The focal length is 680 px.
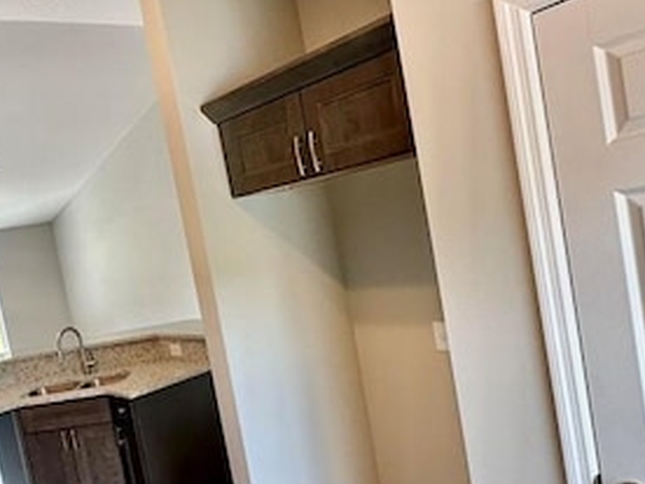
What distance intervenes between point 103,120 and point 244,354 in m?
4.24

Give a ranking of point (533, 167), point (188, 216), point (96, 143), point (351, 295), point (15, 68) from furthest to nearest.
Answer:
1. point (96, 143)
2. point (15, 68)
3. point (351, 295)
4. point (188, 216)
5. point (533, 167)

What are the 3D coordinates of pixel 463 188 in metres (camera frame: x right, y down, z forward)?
(0.34, -0.13, 1.89)

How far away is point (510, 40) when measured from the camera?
1730mm

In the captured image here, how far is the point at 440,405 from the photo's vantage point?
2.86m

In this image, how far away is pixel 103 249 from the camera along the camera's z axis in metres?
7.94

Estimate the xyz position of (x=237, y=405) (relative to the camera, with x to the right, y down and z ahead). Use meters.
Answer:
(-0.33, 0.63, 2.55)

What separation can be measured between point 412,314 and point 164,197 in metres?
4.64

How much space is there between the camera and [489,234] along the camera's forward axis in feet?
6.11

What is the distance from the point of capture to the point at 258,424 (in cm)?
260

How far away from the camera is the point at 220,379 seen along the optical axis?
8.46 feet

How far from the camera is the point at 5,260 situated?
27.8ft

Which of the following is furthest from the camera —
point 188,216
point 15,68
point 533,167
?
point 15,68

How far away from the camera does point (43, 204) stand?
7.95 m

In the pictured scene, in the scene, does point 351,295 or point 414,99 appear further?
point 351,295

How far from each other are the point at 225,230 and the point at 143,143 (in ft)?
15.3

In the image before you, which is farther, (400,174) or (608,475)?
(400,174)

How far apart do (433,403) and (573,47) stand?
1616 mm

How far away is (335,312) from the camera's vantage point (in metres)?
2.99

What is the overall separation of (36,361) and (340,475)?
2.45 metres

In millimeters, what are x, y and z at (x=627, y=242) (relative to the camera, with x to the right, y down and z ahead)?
(615, 9, 1648)

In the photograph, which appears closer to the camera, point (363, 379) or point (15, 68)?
point (363, 379)

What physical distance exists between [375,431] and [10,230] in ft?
23.3
